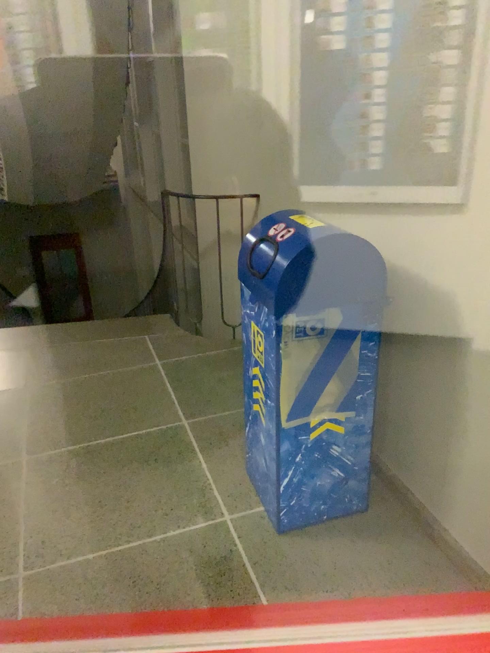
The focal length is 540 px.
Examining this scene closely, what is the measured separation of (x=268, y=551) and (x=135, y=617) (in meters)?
1.50

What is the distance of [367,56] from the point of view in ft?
6.16

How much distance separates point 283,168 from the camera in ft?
2.81

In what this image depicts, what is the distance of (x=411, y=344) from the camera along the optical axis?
1918 mm

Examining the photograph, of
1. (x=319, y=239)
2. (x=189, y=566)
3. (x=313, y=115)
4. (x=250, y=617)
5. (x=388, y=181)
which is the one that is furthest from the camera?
(x=313, y=115)

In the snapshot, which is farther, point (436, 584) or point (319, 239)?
point (436, 584)

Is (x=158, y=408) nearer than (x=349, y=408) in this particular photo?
Yes

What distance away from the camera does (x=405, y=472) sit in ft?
6.78

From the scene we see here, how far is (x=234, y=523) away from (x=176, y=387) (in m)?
1.11

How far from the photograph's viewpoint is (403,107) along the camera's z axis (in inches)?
68.2

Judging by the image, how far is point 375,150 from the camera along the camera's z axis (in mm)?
1926

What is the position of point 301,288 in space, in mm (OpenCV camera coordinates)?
(117, -64, 1115)

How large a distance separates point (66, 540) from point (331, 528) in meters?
0.94

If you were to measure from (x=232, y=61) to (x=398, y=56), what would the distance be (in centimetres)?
173

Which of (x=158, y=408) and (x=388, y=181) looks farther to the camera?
(x=388, y=181)

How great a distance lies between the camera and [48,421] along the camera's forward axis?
2596 millimetres

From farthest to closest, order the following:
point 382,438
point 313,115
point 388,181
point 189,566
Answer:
point 313,115 → point 382,438 → point 388,181 → point 189,566

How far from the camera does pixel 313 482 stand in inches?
75.1

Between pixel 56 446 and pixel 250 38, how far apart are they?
2.31 metres

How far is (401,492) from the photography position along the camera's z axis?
2104mm

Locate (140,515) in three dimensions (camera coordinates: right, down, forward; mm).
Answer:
(-311, 588, 1630)

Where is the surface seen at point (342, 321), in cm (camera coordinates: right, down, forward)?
(31, 1, 170)

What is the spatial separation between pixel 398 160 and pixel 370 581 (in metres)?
1.37
